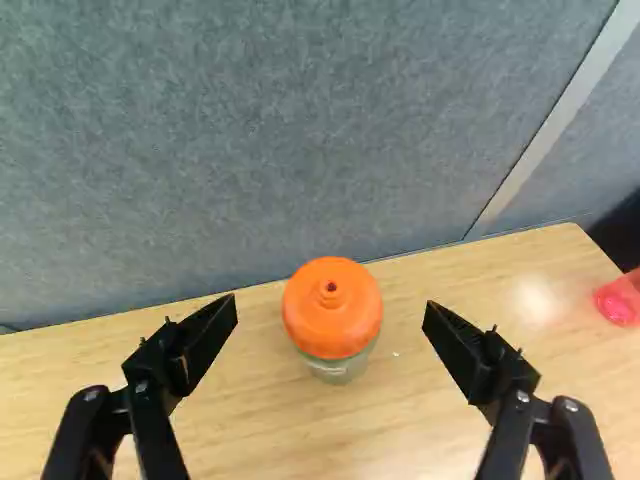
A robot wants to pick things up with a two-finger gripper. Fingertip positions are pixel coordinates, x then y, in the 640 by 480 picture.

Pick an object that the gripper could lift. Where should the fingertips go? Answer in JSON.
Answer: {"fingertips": [[270, 314], [395, 305]]}

